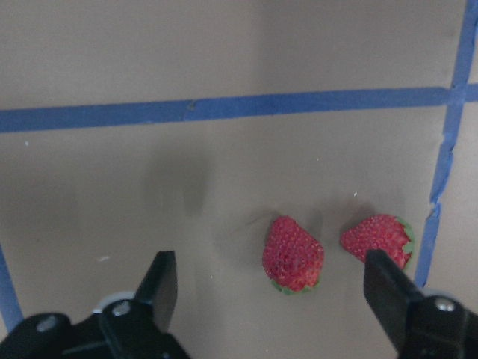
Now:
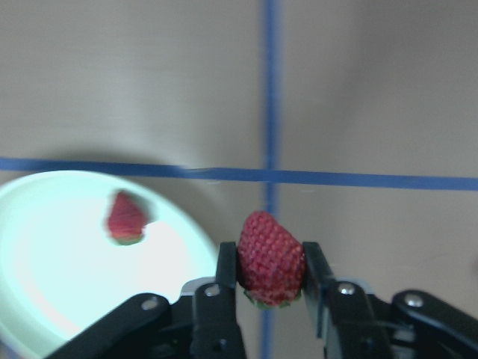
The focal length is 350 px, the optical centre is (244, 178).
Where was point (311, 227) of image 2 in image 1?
[101, 198]
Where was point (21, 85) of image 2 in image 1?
out of view
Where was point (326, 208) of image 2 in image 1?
[115, 165]
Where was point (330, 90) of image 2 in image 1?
out of view
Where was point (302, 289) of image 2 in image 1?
on the gripper
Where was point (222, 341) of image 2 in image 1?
on the gripper
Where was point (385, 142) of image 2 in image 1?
[181, 47]
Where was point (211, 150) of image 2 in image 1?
out of view
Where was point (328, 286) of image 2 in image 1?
on the gripper
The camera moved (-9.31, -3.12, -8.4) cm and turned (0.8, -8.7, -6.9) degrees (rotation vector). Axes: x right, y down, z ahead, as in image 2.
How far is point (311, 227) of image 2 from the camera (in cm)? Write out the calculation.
In image 1: (101, 198)
Lens distortion: small
With the camera's turn undone = (101, 198) rotated by (-0.8, 8.7, 6.9) degrees = (158, 188)
Shift in x = 158 - 311 = -153 px
Pixels from centre = 158 - 244 = -86 px
Depth = (focal length * move right - pixels from centre * move ahead) / shift = (350 * (-9.31) - (-86) * (-8.4)) / (-153) = (-3258.5 - 722.4) / (-153) = -3980.9 / (-153) = 26.0 cm
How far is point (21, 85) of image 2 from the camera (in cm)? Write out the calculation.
In image 1: out of view, so can't triangulate
Depth by eye ≈ 22.5 cm
